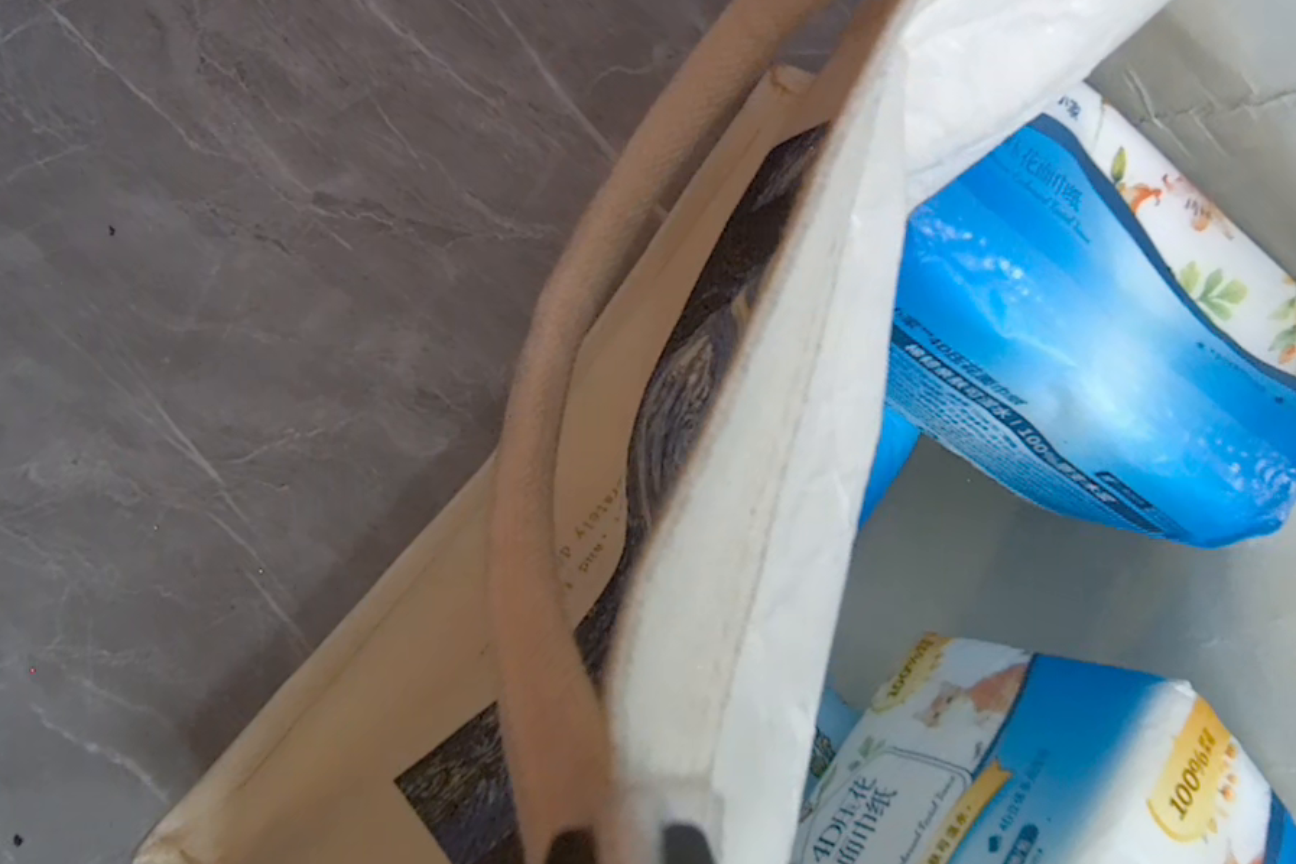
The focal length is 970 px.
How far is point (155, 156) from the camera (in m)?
0.384
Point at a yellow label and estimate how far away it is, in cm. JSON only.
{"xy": [1188, 791], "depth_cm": 22.5}
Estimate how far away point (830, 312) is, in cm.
11.3
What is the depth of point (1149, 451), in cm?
23.7
